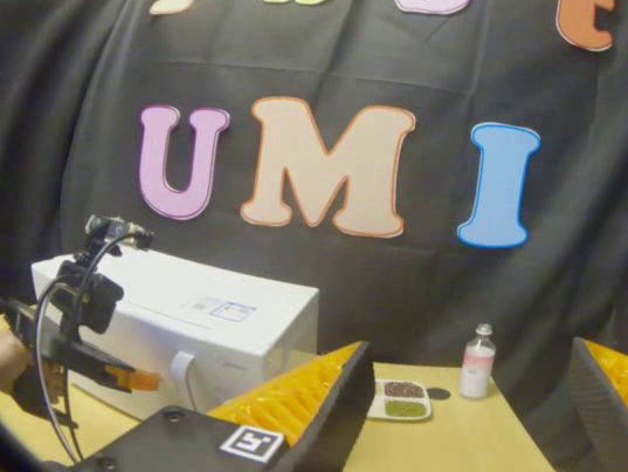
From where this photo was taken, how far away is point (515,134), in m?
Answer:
0.702
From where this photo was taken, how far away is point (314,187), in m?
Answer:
0.842
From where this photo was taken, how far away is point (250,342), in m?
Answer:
0.439
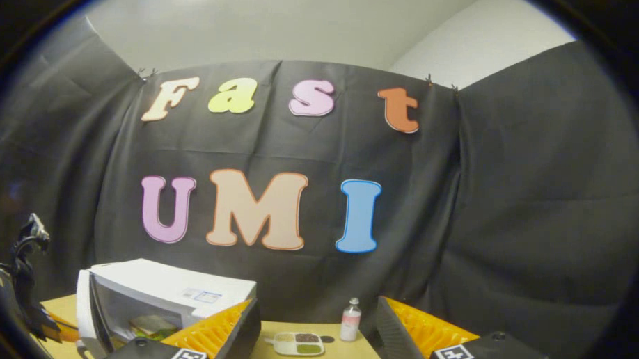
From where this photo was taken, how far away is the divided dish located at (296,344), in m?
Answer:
0.537
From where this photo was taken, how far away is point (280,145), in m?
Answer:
0.878
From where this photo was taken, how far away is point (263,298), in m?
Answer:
0.720
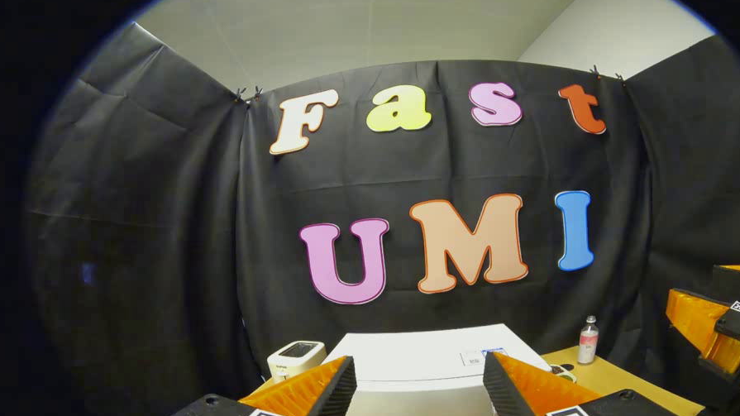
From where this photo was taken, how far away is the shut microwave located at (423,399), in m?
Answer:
0.290
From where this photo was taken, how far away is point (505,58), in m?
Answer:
1.502
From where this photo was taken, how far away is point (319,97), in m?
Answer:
0.956
